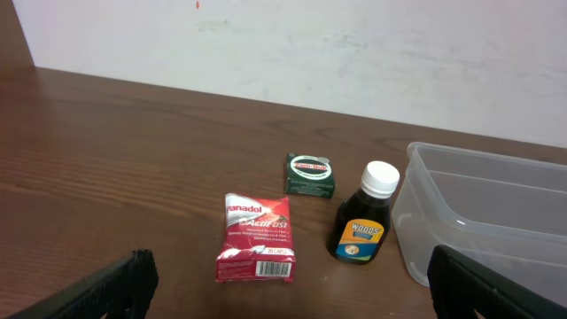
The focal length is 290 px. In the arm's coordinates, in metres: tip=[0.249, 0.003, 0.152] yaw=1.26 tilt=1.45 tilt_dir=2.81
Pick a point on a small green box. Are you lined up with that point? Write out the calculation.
Small green box: pixel (310, 180)
Spot straight below the gripper: below the picture
Error right in the picture ~ 0.053 m
Error up in the picture ~ 0.232 m
Picture right, in the arm's axes = (cos(yaw), sin(yaw)) = (cos(1.26), sin(1.26)) = (0.306, 0.952)
Picture up, in the arm's axes = (-sin(yaw), cos(yaw)) = (-0.952, 0.306)
Move = error right * picture right + error up * picture up = 0.053 * (0.306, 0.952) + 0.232 * (-0.952, 0.306) = (-0.205, 0.121) m
Target = tip + move = (0.249, 0.003) + (-0.205, 0.121) = (0.044, 0.124) m
Distance to move = sqrt((-0.205)**2 + 0.121**2) = 0.238 m
Lined up (within 0.02 m)? 0.238 >= 0.02, so no
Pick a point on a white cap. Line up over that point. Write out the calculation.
White cap: pixel (381, 176)
Spot straight below the gripper: below the picture
Error right in the picture ~ 0.089 m
Error up in the picture ~ 0.132 m
Picture right, in the arm's axes = (cos(yaw), sin(yaw)) = (cos(1.26), sin(1.26)) = (0.306, 0.952)
Picture up, in the arm's axes = (-sin(yaw), cos(yaw)) = (-0.952, 0.306)
Move = error right * picture right + error up * picture up = 0.089 * (0.306, 0.952) + 0.132 * (-0.952, 0.306) = (-0.098, 0.125) m
Target = tip + move = (0.249, 0.003) + (-0.098, 0.125) = (0.151, 0.128) m
Distance to move = sqrt((-0.098)**2 + 0.125**2) = 0.159 m
Already lined up (within 0.02 m)? 0.159 >= 0.02, so no
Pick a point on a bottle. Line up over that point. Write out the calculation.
Bottle: pixel (361, 227)
Spot straight below the gripper: below the picture
Error right in the picture ~ 0.087 m
Error up in the picture ~ 0.127 m
Picture right, in the arm's axes = (cos(yaw), sin(yaw)) = (cos(1.26), sin(1.26)) = (0.306, 0.952)
Picture up, in the arm's axes = (-sin(yaw), cos(yaw)) = (-0.952, 0.306)
Move = error right * picture right + error up * picture up = 0.087 * (0.306, 0.952) + 0.127 * (-0.952, 0.306) = (-0.094, 0.122) m
Target = tip + move = (0.249, 0.003) + (-0.094, 0.122) = (0.155, 0.125) m
Distance to move = sqrt((-0.094)**2 + 0.122**2) = 0.154 m
Already lined up (within 0.02 m)? 0.154 >= 0.02, so no
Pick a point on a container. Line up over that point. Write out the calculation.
Container: pixel (481, 203)
Spot straight below the gripper: below the picture
Error right in the picture ~ 0.272 m
Error up in the picture ~ 0.212 m
Picture right, in the arm's axes = (cos(yaw), sin(yaw)) = (cos(1.26), sin(1.26)) = (0.306, 0.952)
Picture up, in the arm's axes = (-sin(yaw), cos(yaw)) = (-0.952, 0.306)
Move = error right * picture right + error up * picture up = 0.272 * (0.306, 0.952) + 0.212 * (-0.952, 0.306) = (-0.119, 0.324) m
Target = tip + move = (0.249, 0.003) + (-0.119, 0.324) = (0.130, 0.327) m
Distance to move = sqrt((-0.119)**2 + 0.324**2) = 0.345 m
Already lined up (within 0.02 m)? 0.345 >= 0.02, so no
